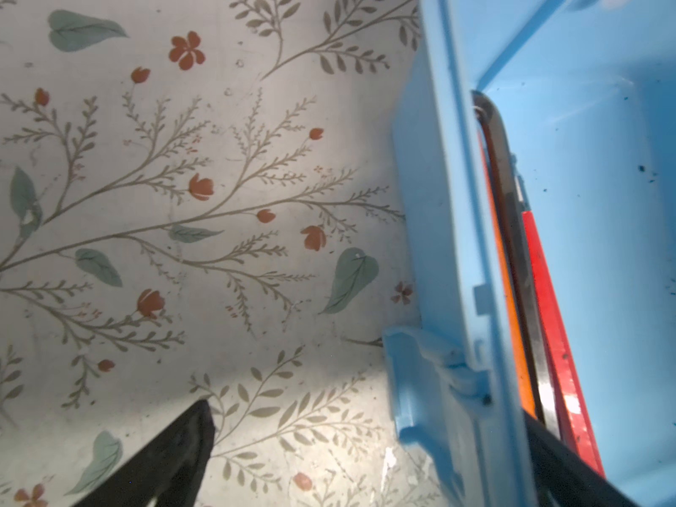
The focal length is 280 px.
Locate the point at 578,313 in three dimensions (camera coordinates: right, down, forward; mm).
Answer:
(124, 29, 140)

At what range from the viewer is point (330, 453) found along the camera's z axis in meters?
0.13

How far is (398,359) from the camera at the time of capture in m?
0.14

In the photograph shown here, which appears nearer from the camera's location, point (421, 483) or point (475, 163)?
point (475, 163)

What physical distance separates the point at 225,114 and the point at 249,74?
22 mm

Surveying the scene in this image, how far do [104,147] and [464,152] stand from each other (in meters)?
0.15

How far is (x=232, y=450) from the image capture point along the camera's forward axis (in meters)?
0.13

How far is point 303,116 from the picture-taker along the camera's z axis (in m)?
0.14

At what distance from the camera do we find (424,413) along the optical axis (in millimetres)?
124

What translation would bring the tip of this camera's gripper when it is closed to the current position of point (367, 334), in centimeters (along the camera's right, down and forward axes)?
(1.1, -1.5, 4.2)

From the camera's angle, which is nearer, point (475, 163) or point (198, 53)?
point (475, 163)

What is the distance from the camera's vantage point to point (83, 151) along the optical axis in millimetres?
134

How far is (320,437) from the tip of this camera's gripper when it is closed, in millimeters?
50

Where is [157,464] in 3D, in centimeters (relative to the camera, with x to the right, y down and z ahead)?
(-4.4, 4.8, 7.2)

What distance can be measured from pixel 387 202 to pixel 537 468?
105 mm

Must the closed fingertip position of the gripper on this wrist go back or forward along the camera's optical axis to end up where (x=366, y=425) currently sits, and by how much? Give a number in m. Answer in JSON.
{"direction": "forward", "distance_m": 0.041}

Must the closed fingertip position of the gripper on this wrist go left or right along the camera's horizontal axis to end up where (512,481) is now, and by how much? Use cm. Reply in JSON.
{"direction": "right", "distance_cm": 3.7}

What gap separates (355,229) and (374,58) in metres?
0.08

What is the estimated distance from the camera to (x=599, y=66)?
0.454 ft

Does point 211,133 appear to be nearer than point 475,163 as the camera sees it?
No

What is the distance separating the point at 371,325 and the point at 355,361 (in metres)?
0.02

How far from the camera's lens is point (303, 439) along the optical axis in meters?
0.13

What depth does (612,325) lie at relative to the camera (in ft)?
0.46

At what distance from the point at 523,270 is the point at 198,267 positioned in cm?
14.9

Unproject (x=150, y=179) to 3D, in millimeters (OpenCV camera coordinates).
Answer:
(-85, -32, 134)
